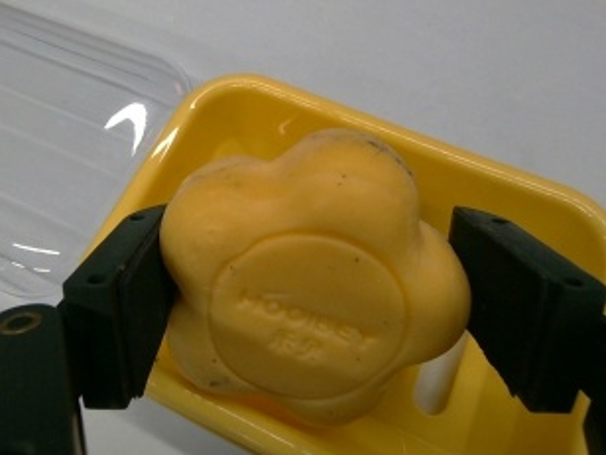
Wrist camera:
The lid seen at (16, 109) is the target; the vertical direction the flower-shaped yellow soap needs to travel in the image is up.
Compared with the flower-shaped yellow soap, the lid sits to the left in the photo.
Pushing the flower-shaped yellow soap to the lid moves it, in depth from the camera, farther
